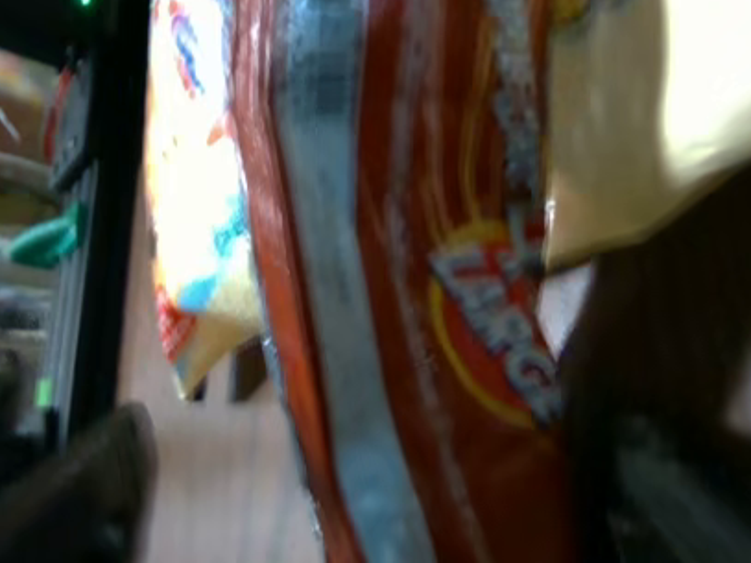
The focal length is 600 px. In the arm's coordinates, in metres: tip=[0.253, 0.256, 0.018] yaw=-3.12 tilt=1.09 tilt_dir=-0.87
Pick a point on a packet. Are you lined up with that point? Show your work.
Packet: at (393, 17)
Going straight down, the gripper lands at: (471, 447)
Error right in the picture: about 0.038 m (as if seen from straight overhead; perspective puts the point's pixel left of the landing spot)
Error up in the picture: about 0.046 m
Picture right, in the arm's axes = (cos(yaw), sin(yaw)) = (cos(-3.12), sin(-3.12)) = (-1.000, -0.022)
Picture up, in the arm's axes = (-sin(yaw), cos(yaw)) = (0.022, -1.000)
Move = error right * picture right + error up * picture up = 0.038 * (-1.000, -0.022) + 0.046 * (0.022, -1.000) = (-0.037, -0.047) m
New position = tip + move = (0.253, 0.256) + (-0.037, -0.047) = (0.216, 0.209) m
Length of the move = sqrt((-0.037)^2 + (-0.047)^2) = 0.060 m
Lined up (within 0.02 m)? 0.060 >= 0.02, so no
